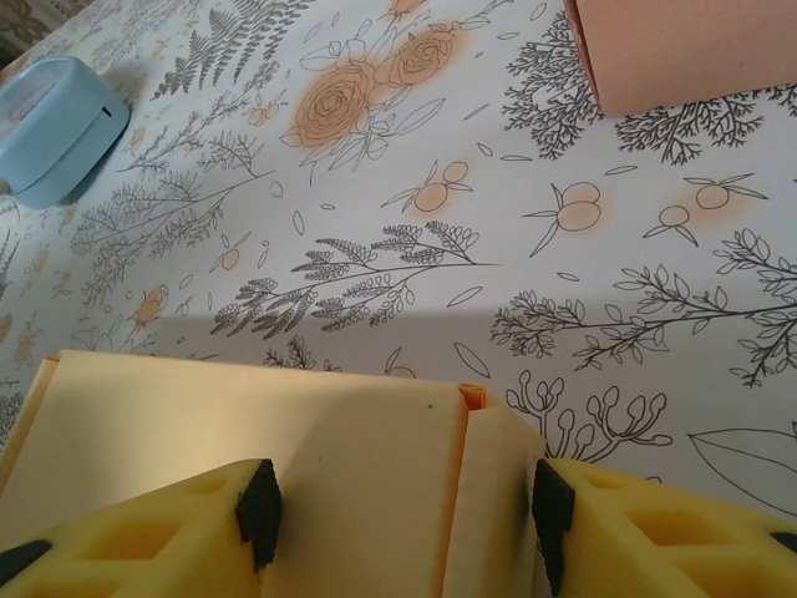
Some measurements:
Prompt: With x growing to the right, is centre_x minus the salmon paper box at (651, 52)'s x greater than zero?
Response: no

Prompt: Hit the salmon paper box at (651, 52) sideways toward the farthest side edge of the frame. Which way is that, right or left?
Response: left

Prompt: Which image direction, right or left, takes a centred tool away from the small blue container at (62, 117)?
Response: right

